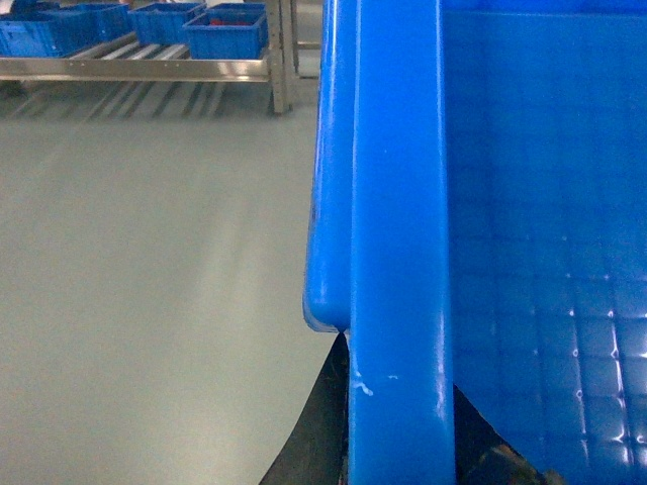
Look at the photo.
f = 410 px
Seen from the camera, point [607, 448] lies at a depth of 20.2 cm.
Between point [413, 120] and point [243, 52], the one that comes first in depth is point [413, 120].
Straight-line distance, point [243, 52] to point [346, 432]: 201.4 cm.
The Euclidean distance from point [372, 382] to point [607, 448] measures 20.8 cm.
Point [372, 382] appears at a camera distance of 6.1 cm.
The camera's distance to point [460, 443] comes out to 6.0 cm.
